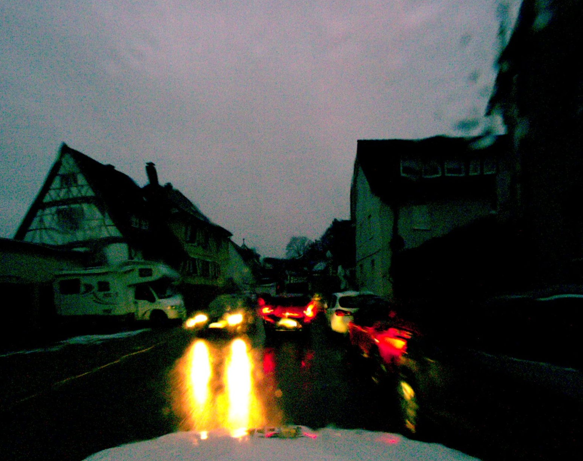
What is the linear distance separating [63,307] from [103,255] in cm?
658

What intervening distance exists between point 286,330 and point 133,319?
8052mm

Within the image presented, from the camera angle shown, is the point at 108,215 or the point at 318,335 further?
the point at 108,215

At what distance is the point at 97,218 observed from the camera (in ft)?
73.6

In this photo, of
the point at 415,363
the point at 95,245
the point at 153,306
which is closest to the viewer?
the point at 415,363

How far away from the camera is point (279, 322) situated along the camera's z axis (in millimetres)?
11339

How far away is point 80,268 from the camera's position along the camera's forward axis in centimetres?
1594

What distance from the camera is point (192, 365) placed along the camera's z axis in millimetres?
7032

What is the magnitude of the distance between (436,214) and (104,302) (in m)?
17.3

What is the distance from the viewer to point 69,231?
22.5m

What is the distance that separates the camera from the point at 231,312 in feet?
42.5

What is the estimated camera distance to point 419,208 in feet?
68.1

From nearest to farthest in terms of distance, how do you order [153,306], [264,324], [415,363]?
[415,363] → [264,324] → [153,306]

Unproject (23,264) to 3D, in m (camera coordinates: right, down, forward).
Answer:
(-11.59, 1.41, 15.08)

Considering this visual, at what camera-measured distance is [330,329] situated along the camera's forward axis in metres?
10.8

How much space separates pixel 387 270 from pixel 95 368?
52.7 feet

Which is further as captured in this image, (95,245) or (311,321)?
(95,245)

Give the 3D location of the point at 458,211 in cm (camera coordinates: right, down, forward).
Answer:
(900, -93, 2066)

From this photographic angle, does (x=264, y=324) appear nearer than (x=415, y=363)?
No

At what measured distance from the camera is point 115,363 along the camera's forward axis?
7.48m

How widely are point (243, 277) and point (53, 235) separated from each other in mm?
34705

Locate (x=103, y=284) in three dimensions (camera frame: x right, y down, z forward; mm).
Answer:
(-8459, 2363, 15770)

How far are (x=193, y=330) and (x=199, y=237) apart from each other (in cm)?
1909
